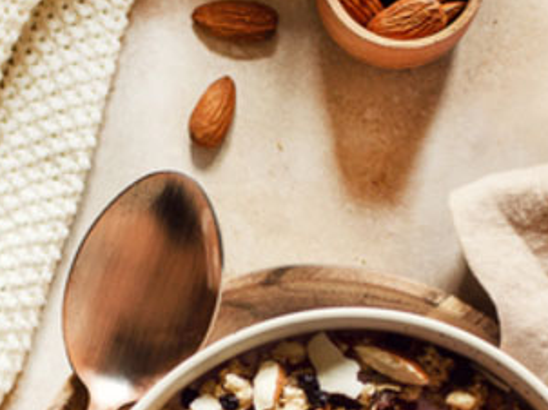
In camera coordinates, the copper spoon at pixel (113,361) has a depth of 0.52 m.
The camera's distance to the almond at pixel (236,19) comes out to 0.54 m.
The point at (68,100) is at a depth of 0.53 m.
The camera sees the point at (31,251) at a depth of 0.53 m.
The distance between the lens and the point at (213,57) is 0.55 m.
